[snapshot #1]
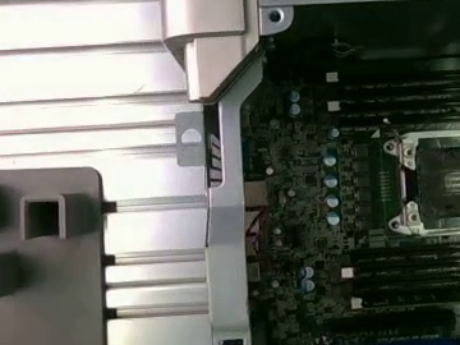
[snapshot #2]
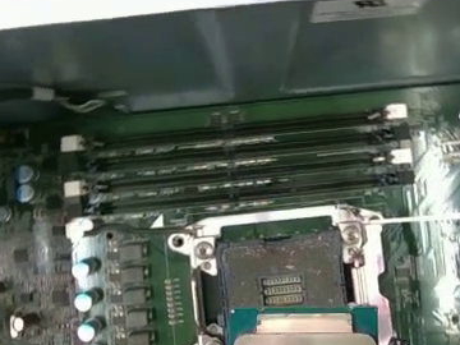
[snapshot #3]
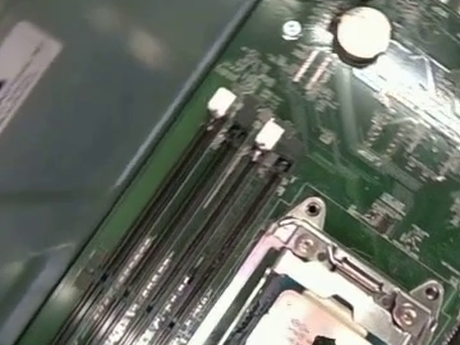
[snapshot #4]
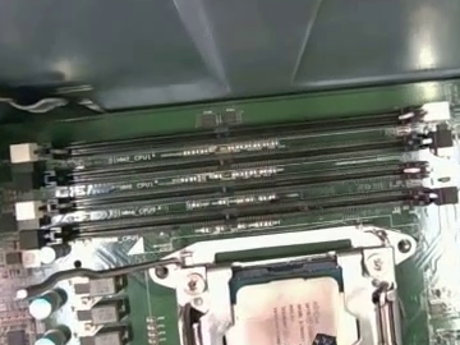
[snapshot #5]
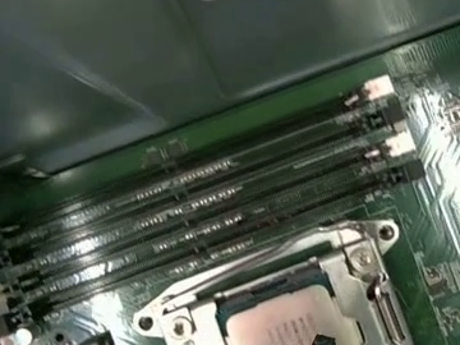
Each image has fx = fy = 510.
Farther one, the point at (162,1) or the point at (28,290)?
The point at (28,290)

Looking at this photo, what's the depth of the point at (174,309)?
Around 18.7 cm

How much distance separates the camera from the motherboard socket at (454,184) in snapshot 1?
Around 35.0 cm

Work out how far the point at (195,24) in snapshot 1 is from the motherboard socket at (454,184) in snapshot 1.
Around 23.2 cm

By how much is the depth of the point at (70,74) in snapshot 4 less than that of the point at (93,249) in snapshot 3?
4.2 cm

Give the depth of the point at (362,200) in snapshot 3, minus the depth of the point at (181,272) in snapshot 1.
-19.1 cm

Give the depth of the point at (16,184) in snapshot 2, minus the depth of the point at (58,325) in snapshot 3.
5.4 cm

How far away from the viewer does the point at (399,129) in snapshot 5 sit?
Around 17.9 cm

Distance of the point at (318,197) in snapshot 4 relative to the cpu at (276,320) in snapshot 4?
Around 4.9 cm

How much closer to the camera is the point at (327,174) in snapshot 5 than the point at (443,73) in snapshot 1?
16.8 cm

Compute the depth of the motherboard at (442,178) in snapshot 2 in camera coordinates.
Around 23.9 cm

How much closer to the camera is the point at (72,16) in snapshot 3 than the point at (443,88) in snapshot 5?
9.3 cm

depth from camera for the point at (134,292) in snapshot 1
Around 38.6 cm

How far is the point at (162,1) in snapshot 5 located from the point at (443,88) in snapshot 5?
Around 13.7 cm

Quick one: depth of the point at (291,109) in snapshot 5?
Around 18.7 cm

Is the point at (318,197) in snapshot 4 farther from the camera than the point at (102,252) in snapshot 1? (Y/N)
N

